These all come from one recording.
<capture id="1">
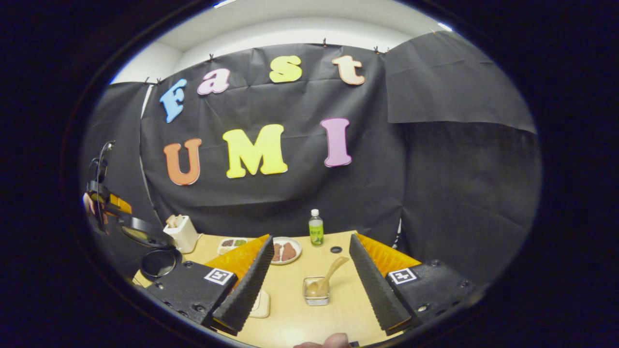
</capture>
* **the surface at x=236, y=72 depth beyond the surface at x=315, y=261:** 10.9 centimeters.
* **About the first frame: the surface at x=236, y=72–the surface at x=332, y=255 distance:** 128.3 centimeters.
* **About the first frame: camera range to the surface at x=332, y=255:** 60.1 centimeters.
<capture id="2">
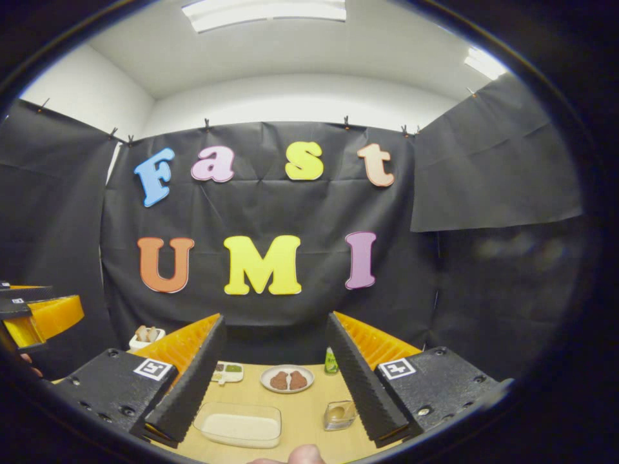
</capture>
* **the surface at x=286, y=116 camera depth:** 122.6 centimeters.
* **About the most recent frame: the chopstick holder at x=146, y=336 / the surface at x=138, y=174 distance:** 90.3 centimeters.
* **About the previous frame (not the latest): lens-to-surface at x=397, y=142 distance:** 85.7 centimeters.
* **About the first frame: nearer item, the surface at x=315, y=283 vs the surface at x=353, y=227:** The surface at x=315, y=283.
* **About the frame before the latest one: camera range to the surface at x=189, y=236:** 58.7 centimeters.
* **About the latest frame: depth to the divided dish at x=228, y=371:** 61.4 centimeters.
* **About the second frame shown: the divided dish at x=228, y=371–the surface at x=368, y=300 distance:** 75.8 centimeters.
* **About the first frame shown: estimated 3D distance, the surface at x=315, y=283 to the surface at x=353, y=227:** 67.4 centimeters.
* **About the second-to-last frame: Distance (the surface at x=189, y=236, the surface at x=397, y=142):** 137.9 centimeters.
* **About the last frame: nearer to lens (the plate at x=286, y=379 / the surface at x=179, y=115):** The plate at x=286, y=379.
